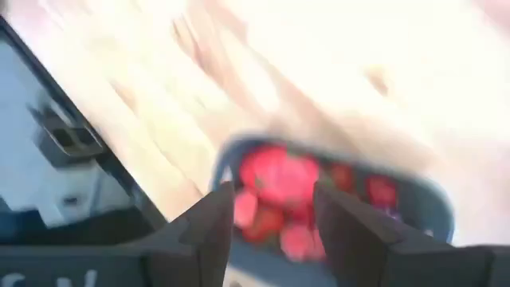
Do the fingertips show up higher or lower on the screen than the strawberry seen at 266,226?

higher

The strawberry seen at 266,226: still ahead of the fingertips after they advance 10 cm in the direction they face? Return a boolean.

false

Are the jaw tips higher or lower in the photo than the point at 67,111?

lower

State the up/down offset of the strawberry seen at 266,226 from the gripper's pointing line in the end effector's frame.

down 8.3 cm

